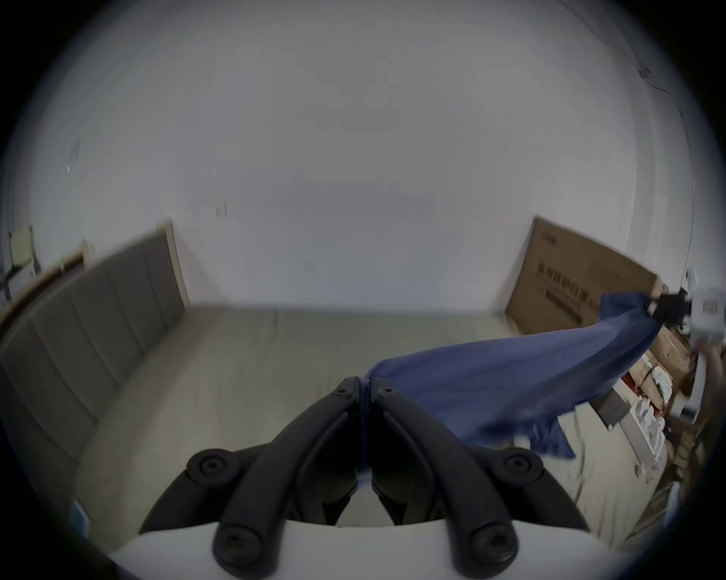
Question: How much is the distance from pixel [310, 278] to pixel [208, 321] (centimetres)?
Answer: It's about 42 centimetres.

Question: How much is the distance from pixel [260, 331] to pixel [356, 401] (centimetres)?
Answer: It's about 65 centimetres.

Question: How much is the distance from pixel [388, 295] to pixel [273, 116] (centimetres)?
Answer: It's about 77 centimetres.

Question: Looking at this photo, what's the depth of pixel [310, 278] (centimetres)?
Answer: Approximately 77 centimetres.

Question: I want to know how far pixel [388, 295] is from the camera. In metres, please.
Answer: It's about 0.84 metres away.

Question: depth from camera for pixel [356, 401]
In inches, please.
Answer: Depth: 3 inches.

